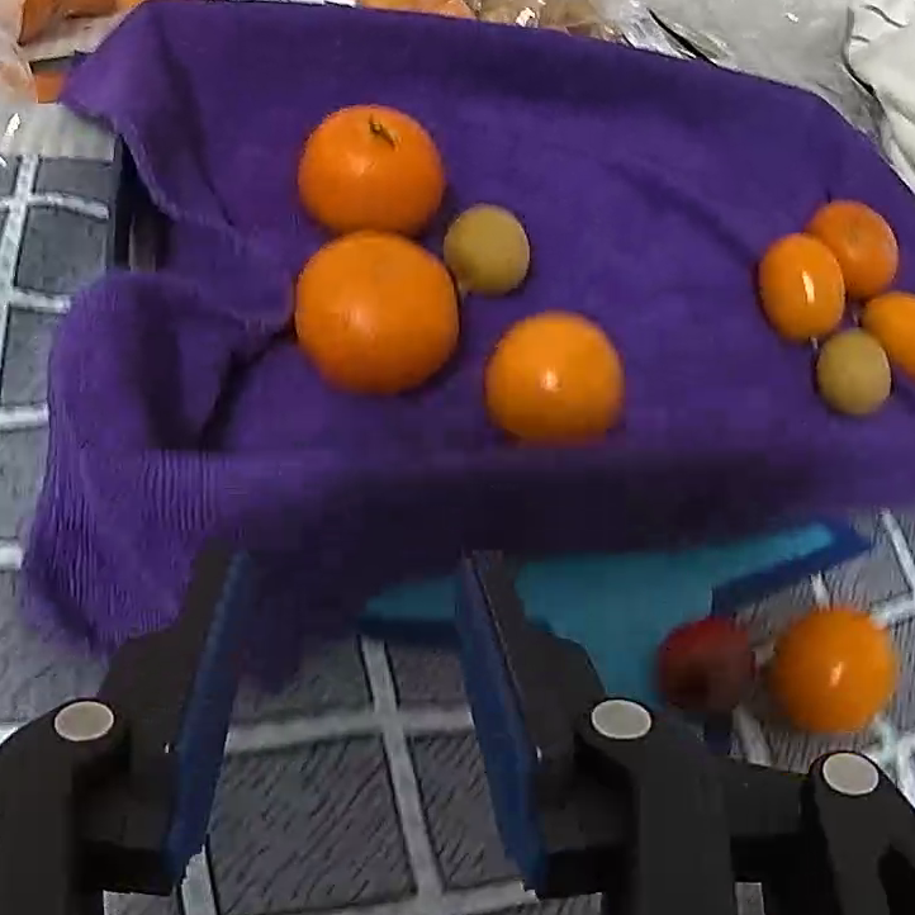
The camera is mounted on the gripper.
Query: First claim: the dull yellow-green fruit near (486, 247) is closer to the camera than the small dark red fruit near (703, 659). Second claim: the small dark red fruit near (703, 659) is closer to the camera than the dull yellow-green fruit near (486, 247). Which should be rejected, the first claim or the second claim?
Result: the first claim
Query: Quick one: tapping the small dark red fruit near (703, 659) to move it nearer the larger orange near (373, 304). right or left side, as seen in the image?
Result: right
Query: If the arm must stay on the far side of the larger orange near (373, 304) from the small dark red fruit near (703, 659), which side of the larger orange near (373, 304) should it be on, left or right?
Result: left
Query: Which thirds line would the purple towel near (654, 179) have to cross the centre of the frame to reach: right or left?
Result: left
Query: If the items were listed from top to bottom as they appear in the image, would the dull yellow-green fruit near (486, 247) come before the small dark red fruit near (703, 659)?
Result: yes
